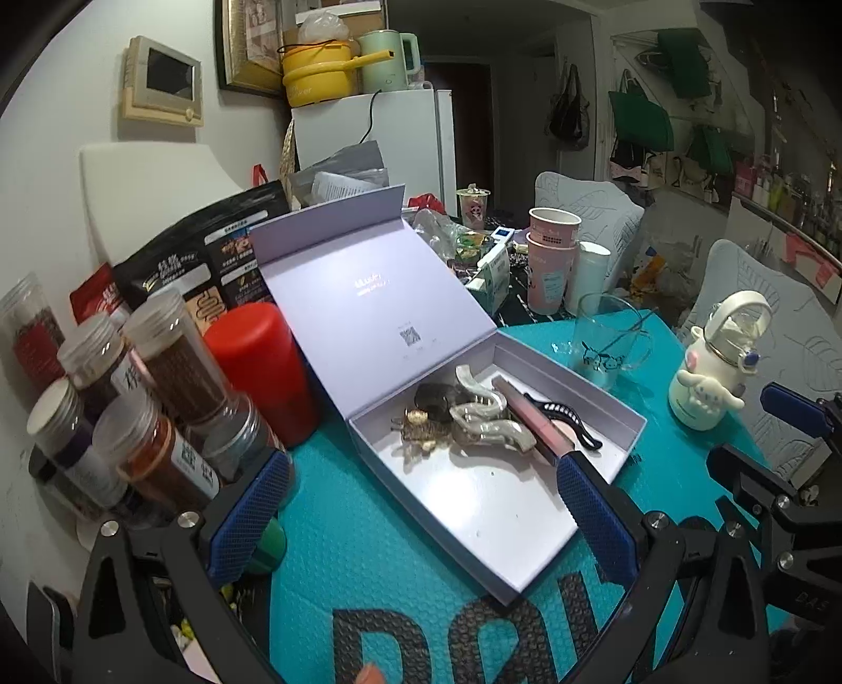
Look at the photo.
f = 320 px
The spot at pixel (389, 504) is zero centimetres above the work surface.
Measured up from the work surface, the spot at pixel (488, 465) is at zero centimetres.
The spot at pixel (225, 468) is nine centimetres above the work surface.
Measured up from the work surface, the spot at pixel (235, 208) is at twenty-five centimetres.
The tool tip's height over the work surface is nineteen centimetres.
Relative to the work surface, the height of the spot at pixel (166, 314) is twenty-two centimetres.
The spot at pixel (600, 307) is nine centimetres above the work surface.
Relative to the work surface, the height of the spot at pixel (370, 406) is six centimetres.
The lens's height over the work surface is thirty centimetres.
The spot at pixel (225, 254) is twenty centimetres above the work surface.
